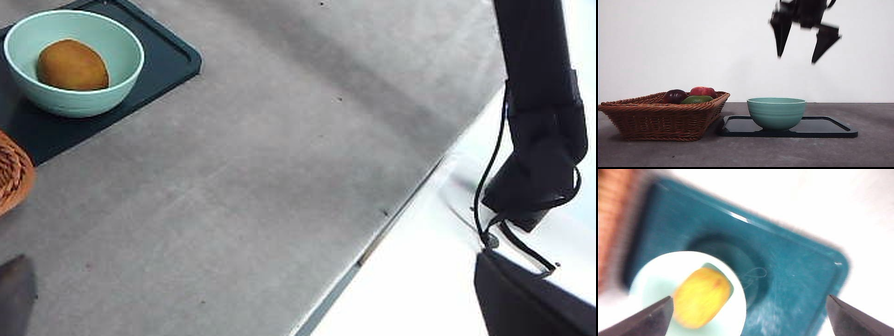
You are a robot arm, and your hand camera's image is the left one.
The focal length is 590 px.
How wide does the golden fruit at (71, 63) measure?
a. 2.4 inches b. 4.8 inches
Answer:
a
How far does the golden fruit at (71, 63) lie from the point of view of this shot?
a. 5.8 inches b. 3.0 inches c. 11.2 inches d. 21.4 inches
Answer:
d
